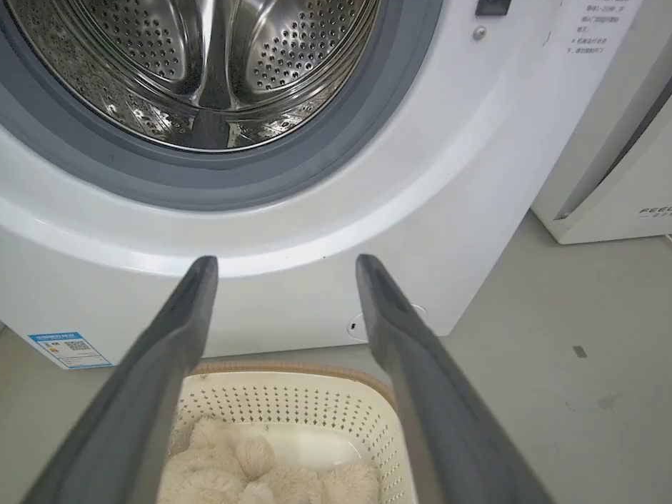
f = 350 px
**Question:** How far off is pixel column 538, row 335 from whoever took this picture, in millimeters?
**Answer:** 621 millimeters.

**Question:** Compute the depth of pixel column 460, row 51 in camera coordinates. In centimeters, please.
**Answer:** 26.1 centimeters.

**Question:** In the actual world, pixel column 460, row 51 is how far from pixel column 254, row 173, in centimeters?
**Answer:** 19.7 centimeters.

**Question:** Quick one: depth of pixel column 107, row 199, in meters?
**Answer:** 0.300 meters.

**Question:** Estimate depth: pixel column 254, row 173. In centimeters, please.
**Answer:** 33.0 centimeters.

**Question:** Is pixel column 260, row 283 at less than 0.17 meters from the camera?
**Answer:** No.

